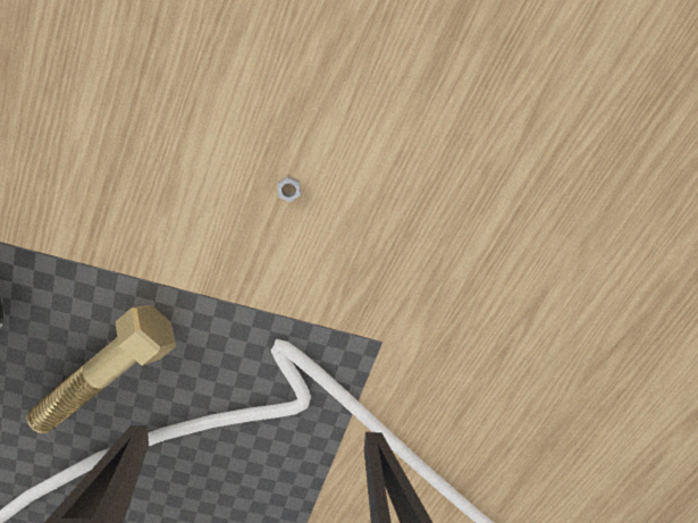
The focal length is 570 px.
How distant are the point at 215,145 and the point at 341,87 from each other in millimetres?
60

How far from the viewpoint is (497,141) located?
0.25m

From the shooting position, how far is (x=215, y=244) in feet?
0.88

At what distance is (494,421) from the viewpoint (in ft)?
1.05

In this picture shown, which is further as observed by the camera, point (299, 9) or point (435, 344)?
point (435, 344)

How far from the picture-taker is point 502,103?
0.25m

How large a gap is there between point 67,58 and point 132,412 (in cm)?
18.4

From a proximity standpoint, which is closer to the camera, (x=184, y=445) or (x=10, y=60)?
(x=10, y=60)

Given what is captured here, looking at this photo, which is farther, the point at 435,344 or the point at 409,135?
the point at 435,344

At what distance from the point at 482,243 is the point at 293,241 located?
0.09m

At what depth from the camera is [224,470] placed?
32.9cm

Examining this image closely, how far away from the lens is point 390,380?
1.003ft

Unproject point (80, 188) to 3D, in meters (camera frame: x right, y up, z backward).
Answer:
(-0.122, 0.033, -0.253)

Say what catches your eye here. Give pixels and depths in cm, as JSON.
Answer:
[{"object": "nut", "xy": [287, 195], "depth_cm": 25.5}, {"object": "bolt", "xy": [131, 346], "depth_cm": 26.0}]

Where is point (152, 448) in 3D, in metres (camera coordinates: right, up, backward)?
(-0.112, -0.107, -0.320)

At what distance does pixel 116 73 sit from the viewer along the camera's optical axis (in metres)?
0.23

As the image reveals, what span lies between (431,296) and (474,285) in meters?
0.02

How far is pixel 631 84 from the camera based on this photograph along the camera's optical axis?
0.804ft
